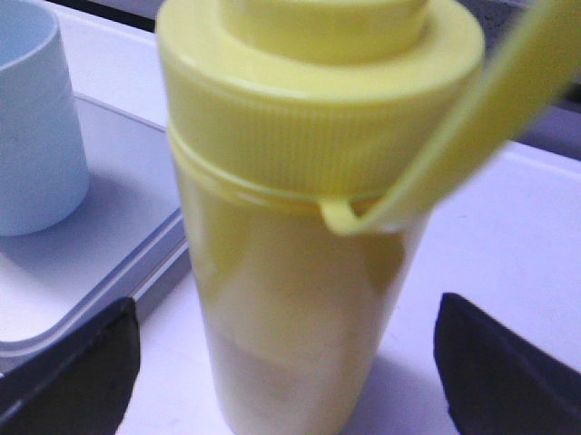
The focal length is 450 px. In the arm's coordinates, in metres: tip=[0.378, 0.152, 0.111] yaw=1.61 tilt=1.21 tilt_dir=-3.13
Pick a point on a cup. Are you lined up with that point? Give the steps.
Cup: pixel (43, 162)
Going straight down, the gripper lands at: (299, 329)
Error right in the image: about -0.101 m
Error up in the image: about 0.082 m
Image right, in the arm's axes = (cos(yaw), sin(yaw)) = (cos(1.61), sin(1.61)) = (-0.039, 0.999)
Image up, in the arm's axes = (-sin(yaw), cos(yaw)) = (-0.999, -0.039)
Move = error right * image right + error up * image up = -0.101 * (-0.039, 0.999) + 0.082 * (-0.999, -0.039) = (-0.078, -0.104) m
New position = tip + move = (0.378, 0.152) + (-0.078, -0.104) = (0.300, 0.048) m
Length of the move = sqrt((-0.078)^2 + (-0.104)^2) = 0.130 m
Lined up (within 0.02 m)? 0.130 >= 0.02, so no
